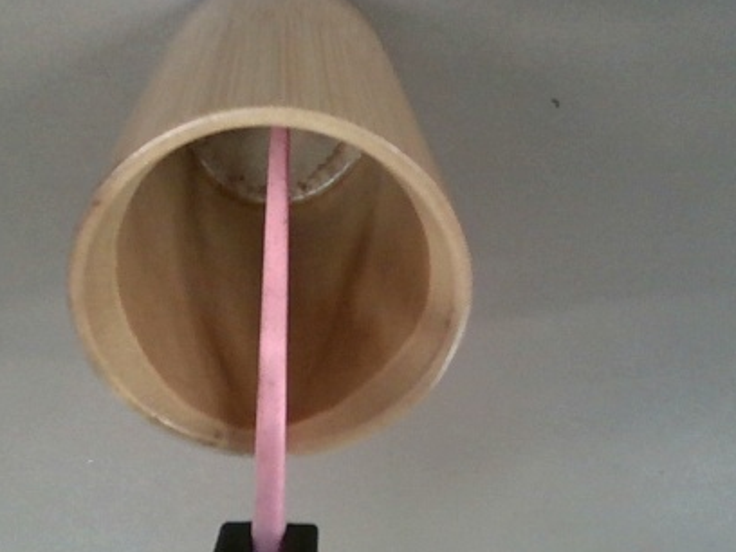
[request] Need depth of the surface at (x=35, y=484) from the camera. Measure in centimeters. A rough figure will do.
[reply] approx. 32 cm
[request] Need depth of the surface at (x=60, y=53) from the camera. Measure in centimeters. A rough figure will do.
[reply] approx. 22 cm
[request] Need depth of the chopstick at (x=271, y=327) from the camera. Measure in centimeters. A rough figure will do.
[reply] approx. 16 cm
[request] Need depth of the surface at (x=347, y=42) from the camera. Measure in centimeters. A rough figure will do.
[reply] approx. 17 cm
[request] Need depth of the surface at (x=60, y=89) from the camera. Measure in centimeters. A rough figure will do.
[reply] approx. 22 cm
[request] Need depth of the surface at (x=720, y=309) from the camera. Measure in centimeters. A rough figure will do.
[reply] approx. 31 cm
